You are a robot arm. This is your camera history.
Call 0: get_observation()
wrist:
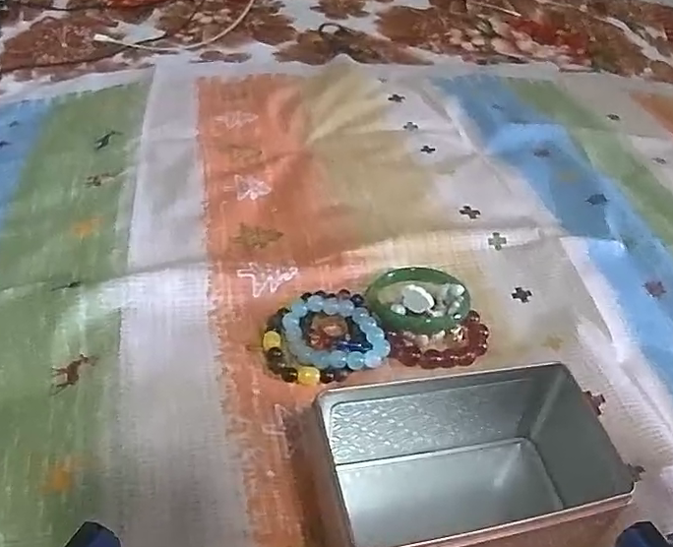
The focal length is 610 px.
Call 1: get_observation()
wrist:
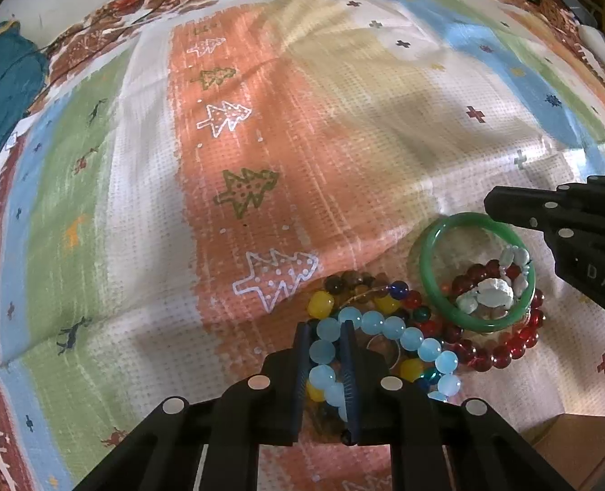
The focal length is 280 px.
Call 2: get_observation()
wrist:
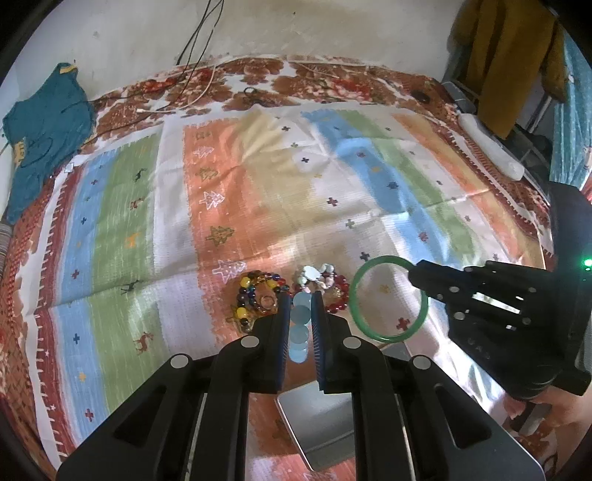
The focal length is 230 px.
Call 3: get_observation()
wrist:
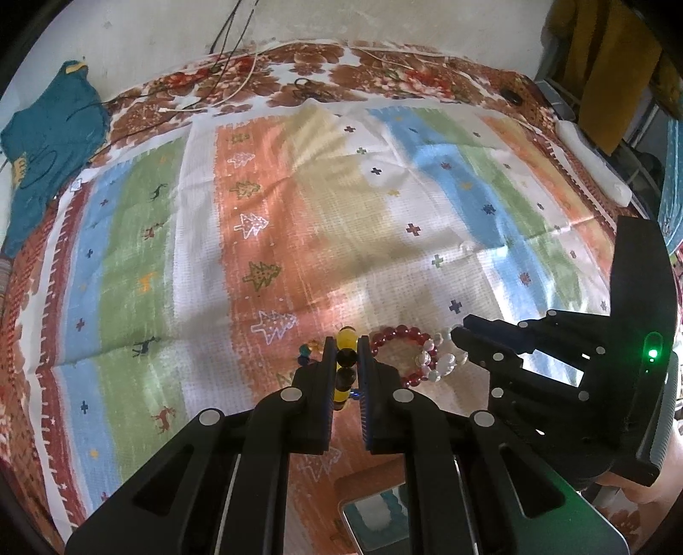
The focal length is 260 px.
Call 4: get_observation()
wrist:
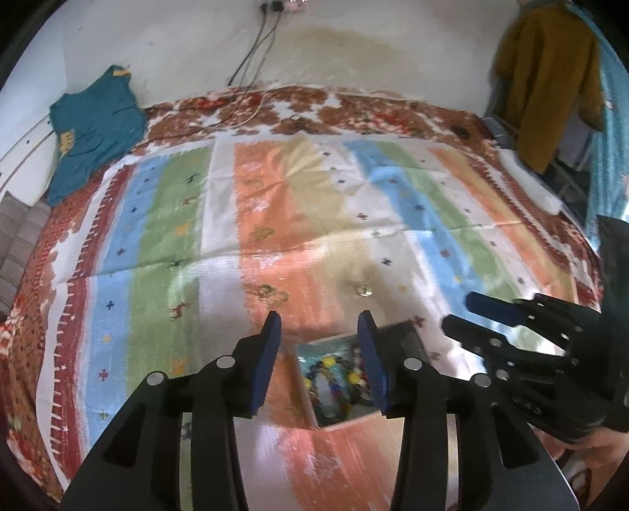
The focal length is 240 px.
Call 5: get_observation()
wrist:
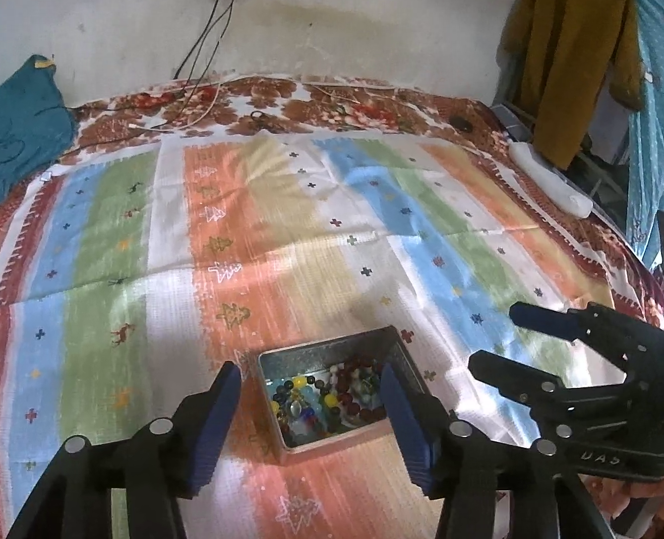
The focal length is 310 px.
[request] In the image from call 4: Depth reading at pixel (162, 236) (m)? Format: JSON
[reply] {"estimate_m": 0.356}
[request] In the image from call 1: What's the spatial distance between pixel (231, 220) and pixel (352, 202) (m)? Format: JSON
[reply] {"estimate_m": 0.070}
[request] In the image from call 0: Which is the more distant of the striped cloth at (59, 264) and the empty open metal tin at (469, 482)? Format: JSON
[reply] {"estimate": "striped cloth"}
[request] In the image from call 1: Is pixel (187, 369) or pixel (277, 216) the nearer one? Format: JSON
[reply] {"estimate": "pixel (187, 369)"}
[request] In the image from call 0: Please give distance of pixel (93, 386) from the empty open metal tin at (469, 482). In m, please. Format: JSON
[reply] {"estimate_m": 0.234}
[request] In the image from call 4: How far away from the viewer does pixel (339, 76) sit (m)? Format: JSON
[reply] {"estimate_m": 0.787}
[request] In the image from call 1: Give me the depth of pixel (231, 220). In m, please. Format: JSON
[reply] {"estimate_m": 0.158}
